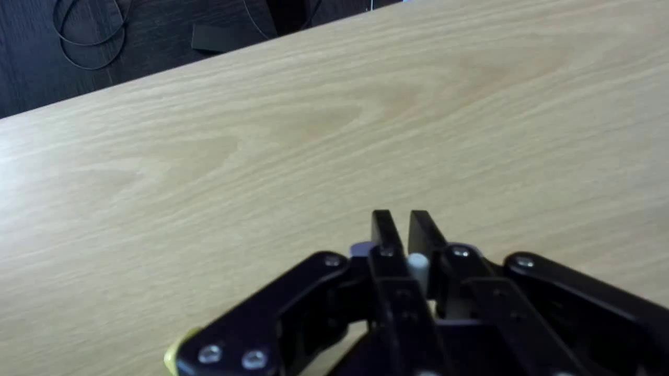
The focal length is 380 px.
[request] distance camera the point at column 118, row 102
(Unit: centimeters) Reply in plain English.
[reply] In this image, the depth of the point at column 118, row 102 is roughly 38.1 centimeters.
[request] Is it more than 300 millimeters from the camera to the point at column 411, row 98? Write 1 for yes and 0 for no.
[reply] 1
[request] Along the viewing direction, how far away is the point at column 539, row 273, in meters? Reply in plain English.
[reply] Along the camera's viewing axis, the point at column 539, row 273 is 0.114 meters out.
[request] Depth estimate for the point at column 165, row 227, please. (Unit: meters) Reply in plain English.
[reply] The camera is separated from the point at column 165, row 227 by 0.380 meters.
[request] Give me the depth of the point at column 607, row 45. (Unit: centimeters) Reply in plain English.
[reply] The depth of the point at column 607, row 45 is 38.8 centimeters.
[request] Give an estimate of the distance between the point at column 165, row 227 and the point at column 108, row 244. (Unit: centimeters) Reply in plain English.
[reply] The segment joining the point at column 165, row 227 and the point at column 108, row 244 has a length of 5.8 centimeters.
